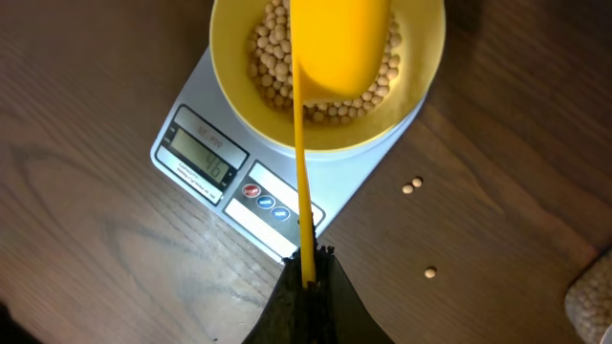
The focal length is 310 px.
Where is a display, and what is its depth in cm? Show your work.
Pixel: (185, 144)
Endpoints: (174, 136), (224, 174)
Size in pixels = √((224 - 174)² + (174 - 136)²) = 63 px
True size ≈ 5.0 cm
Depth = focal length × true size / size in pixels = 310 × 5.0 / 63 = 24.6 cm
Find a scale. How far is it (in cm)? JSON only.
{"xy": [226, 163], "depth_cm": 24.3}
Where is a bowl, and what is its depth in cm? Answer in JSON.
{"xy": [250, 109], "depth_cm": 17.7}
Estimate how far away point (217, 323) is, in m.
0.287
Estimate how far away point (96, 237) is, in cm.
29.5
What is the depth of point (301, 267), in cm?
8.4
